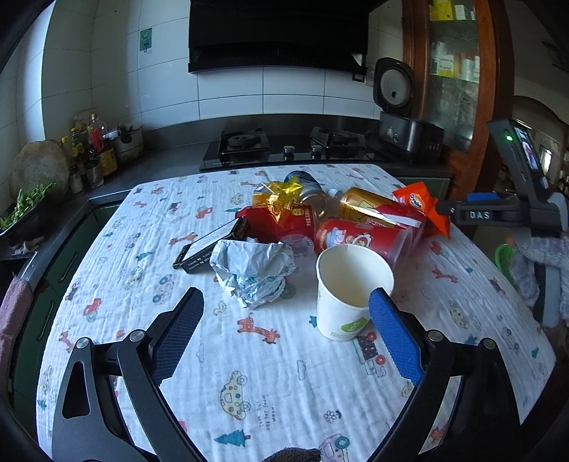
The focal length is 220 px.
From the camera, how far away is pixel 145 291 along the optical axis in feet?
0.814

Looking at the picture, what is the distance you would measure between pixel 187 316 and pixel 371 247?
0.199 meters

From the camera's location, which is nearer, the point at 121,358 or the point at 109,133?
the point at 121,358

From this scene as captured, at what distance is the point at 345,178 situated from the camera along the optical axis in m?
0.564

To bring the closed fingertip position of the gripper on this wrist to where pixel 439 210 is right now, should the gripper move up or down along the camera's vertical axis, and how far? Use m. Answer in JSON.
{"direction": "up", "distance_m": 0.058}

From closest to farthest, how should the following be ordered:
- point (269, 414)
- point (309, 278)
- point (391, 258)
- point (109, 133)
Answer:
point (269, 414), point (391, 258), point (309, 278), point (109, 133)

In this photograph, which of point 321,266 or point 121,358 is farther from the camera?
point 321,266

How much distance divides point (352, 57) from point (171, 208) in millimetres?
1117

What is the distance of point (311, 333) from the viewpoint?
214 mm

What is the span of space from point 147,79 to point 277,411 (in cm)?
128.2

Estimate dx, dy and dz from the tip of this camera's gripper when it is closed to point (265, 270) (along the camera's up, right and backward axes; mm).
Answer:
(-4, -19, -72)

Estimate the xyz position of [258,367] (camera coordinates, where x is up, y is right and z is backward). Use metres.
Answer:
(-0.134, -0.027, -0.181)

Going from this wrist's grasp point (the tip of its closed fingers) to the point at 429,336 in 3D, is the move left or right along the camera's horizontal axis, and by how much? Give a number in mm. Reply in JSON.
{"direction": "right", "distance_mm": 57}

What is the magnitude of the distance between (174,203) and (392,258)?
44.2 centimetres

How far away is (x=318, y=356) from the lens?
0.191m

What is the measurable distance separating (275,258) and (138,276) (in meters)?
0.220

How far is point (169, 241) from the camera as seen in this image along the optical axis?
13.36 inches

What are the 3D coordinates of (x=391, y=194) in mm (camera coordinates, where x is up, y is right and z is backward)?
(85, 258, -493)

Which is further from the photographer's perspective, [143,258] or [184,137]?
[184,137]

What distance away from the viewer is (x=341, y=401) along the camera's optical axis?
150 millimetres

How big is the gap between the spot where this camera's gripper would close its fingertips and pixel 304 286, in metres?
0.145

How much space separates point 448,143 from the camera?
2.821 feet

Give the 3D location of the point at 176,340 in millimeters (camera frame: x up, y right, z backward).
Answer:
(-48, -47, -77)

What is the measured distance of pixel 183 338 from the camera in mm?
84

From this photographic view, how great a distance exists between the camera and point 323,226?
0.285 metres

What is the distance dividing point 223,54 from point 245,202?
82.3 cm

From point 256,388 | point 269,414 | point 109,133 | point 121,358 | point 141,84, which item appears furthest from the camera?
point 141,84
